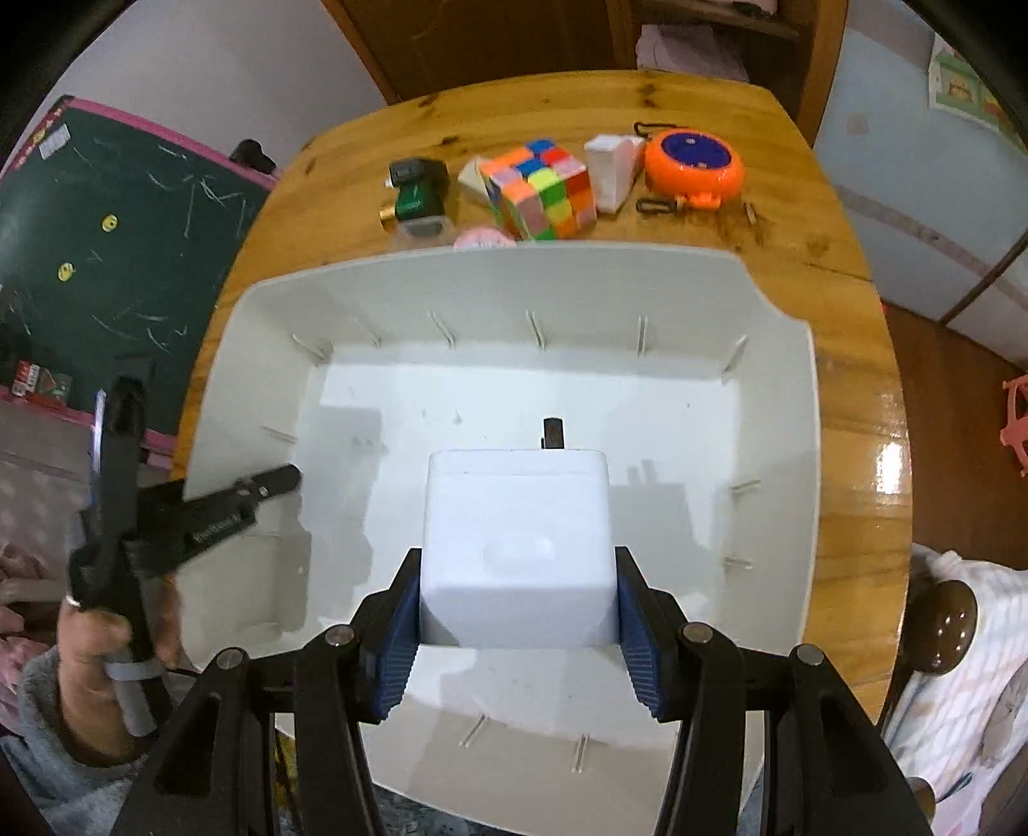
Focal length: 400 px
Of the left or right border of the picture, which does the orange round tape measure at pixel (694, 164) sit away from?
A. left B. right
A. left
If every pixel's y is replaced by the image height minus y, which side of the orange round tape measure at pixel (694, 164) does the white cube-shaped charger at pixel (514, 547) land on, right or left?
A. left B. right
A. left
